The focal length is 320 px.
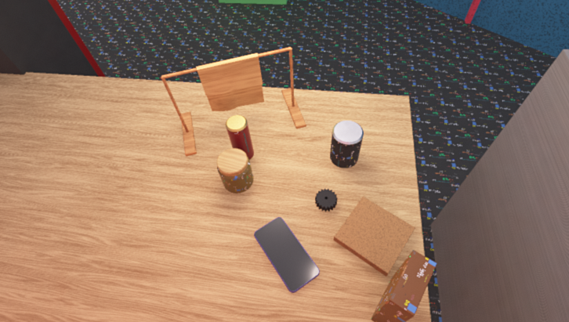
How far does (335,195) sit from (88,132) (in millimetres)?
754

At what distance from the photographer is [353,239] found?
2.345 ft

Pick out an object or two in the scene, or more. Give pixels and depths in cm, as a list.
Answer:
- can [240,135]: 77.8 cm
- box [374,235]: 71.7 cm
- phone [286,255]: 71.7 cm

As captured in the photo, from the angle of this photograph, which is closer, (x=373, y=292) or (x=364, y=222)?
(x=373, y=292)

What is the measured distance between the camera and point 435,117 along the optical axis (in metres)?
2.066

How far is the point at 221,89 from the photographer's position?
0.827 metres

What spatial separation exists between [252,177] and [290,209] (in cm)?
12.5

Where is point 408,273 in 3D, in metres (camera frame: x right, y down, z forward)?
(0.196, 0.178, 0.521)

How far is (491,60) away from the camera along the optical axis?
2.334 metres

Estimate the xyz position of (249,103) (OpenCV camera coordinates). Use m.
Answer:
(-0.100, -0.165, 0.919)

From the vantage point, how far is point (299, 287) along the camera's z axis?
678mm

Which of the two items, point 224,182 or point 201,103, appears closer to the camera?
point 224,182

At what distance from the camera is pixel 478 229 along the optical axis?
1.160 meters

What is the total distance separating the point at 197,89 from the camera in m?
1.046

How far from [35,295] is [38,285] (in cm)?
2.1

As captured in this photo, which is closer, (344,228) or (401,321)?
(401,321)

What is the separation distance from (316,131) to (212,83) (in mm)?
312

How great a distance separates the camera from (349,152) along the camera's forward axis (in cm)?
78.2
